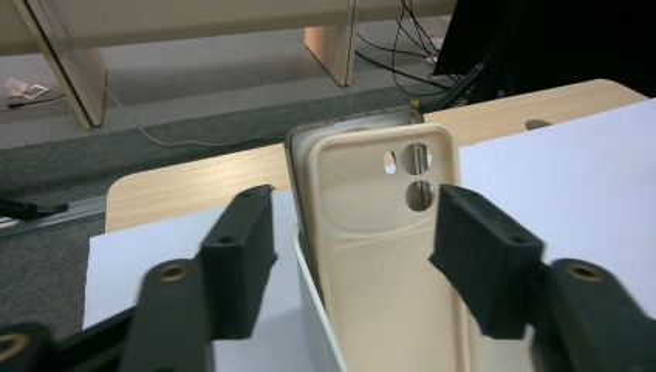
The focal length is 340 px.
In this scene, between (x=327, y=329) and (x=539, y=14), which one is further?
(x=539, y=14)

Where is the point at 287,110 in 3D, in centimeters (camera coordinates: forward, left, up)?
(162.9, 19.8, 36.4)

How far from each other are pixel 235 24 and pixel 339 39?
52.3cm

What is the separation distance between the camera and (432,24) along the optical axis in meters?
2.064

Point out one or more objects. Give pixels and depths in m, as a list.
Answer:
- phone case (379, 256): 0.190 m
- bin (322, 318): 0.143 m

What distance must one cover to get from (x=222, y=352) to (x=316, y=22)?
5.133ft

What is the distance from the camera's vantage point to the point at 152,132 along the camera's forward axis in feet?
4.852

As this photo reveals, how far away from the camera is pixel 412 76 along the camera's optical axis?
188.1 cm

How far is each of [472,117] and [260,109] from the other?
130.0 cm

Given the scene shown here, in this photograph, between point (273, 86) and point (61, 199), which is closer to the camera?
point (61, 199)

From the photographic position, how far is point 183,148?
1.418 meters

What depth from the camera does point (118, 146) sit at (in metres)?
1.407

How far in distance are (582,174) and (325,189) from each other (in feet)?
1.159

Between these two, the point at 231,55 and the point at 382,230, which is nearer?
the point at 382,230

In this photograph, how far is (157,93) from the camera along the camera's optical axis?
169.4 centimetres

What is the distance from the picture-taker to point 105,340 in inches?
2.43

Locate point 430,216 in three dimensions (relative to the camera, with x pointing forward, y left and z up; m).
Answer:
(0.195, -0.060, -0.017)

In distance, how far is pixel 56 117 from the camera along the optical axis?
1532 mm
